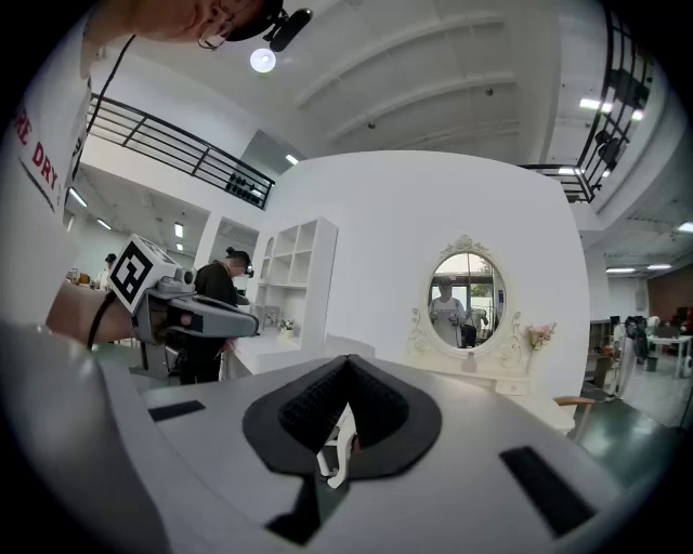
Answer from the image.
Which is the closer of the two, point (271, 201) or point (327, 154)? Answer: point (271, 201)
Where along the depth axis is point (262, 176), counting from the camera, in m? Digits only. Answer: 3.13
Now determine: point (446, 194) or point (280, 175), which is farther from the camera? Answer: point (280, 175)
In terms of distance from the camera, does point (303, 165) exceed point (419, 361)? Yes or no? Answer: Yes.
